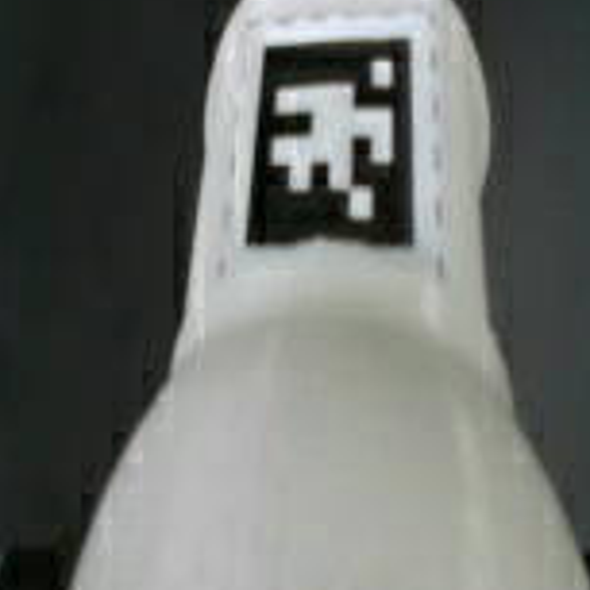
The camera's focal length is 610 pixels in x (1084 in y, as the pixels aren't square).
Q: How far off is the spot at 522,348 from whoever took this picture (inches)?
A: 9.4 in
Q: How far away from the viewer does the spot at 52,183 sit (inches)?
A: 7.9 in
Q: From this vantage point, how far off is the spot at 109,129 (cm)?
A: 20.4 cm
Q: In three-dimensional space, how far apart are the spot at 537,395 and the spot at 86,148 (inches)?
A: 6.9 in
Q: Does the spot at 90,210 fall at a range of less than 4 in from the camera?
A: nope
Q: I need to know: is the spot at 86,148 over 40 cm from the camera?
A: nope
